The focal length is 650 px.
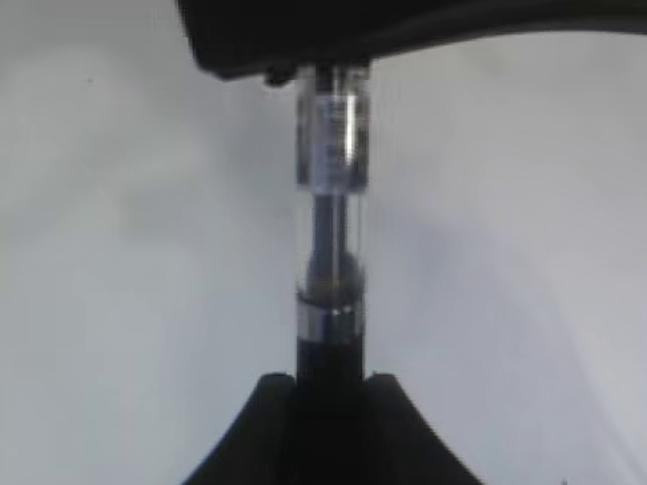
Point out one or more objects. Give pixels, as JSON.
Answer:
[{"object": "pen", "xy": [329, 259]}]

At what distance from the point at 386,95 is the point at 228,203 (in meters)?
0.125

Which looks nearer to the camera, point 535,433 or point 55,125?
point 55,125

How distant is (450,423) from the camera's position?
0.348m

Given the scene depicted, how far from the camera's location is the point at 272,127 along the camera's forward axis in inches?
13.74

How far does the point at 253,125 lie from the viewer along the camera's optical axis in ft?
1.129

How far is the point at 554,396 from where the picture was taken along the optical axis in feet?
1.255

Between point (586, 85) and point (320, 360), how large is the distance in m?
0.430

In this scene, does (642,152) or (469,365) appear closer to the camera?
(469,365)

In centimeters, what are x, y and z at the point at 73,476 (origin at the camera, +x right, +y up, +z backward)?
(-10.1, -9.4, -26.4)

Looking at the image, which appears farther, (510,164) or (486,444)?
(510,164)

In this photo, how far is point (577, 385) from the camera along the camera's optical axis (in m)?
0.392

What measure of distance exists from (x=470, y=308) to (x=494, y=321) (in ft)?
0.058

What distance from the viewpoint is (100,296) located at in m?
0.288

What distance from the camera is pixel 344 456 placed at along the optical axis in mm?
105

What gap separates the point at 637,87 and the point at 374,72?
22.9 centimetres

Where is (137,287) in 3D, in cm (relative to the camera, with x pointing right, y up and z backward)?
(-8.4, -2.0, -29.6)

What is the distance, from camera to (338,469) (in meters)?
0.104
